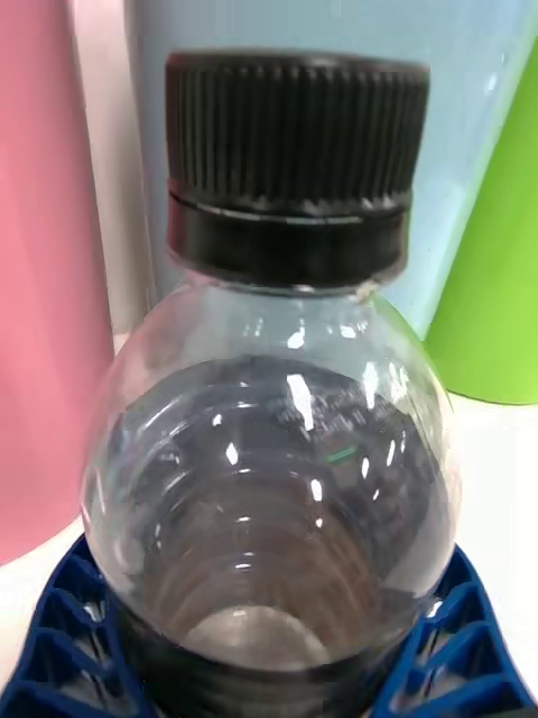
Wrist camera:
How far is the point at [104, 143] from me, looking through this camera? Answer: 278 millimetres.
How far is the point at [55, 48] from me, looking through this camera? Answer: 125 millimetres.
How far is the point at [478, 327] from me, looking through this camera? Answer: 273 millimetres.
